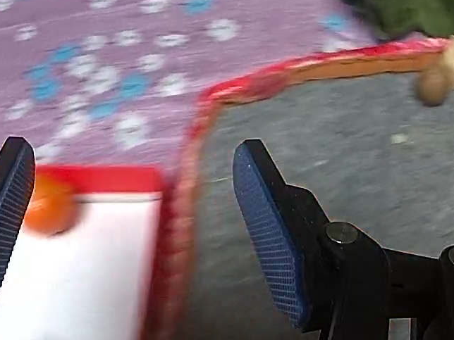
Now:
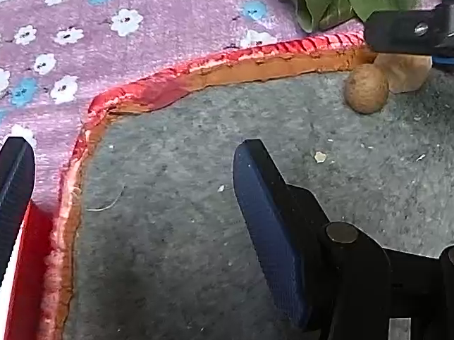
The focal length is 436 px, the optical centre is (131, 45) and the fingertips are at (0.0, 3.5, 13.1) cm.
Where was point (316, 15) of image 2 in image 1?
[389, 26]
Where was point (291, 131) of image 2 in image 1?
[374, 116]
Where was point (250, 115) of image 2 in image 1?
[341, 104]
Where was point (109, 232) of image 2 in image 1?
[227, 200]
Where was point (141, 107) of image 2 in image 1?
[248, 97]
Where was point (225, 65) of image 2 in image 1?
[317, 64]
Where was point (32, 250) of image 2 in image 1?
[155, 220]
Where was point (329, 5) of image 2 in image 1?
[399, 19]
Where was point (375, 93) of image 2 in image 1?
[439, 89]
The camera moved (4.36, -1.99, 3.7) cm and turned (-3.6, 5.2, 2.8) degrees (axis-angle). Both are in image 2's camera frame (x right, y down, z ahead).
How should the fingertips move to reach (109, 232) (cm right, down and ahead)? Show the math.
In image 1: (227, 200)
Lens distortion: too large to triangulate
Depth by eye ≈ 18.4 cm
Right of the camera ≈ -1.0 cm
Down from the camera ≈ 8.5 cm
From the fingertips = (right, down, depth) - fingertips = (-1.0, 8.5, 18.4) - (0.0, 3.5, 13.1) = (-1.0, 5.0, 5.3) cm
Between the fingers? no
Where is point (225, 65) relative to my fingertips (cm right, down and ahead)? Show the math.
In image 1: (317, 64)
Lens distortion: too large to triangulate
Depth by eye ≈ 22.7 cm
Right of the camera = (x - centre x) * depth / focal length = (225 - 131) * 22.7 / 436 = 4.9 cm
Down from the camera = (y - centre y) * depth / focal length = (65 - 45) * 22.7 / 436 = 1.0 cm
From the fingertips = (right, down, depth) - fingertips = (4.9, 1.0, 22.7) - (0.0, 3.5, 13.1) = (4.9, -2.5, 9.6) cm
Between the fingers? no
